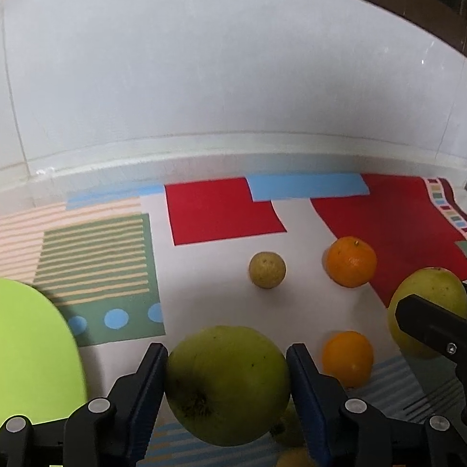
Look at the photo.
would the large green fruit near (228, 383) travel farther from the camera or closer to it on its way to the patterned cloth near (211, 280)?
=> farther
Is the small yellowish fruit near (267, 270) narrow enough to fit in the gripper, which opens to 1.7 centimeters? True or false?
=> false
Compared with the small yellowish fruit near (267, 270), is the large green fruit near (228, 383) farther from the camera or closer to it?
=> closer
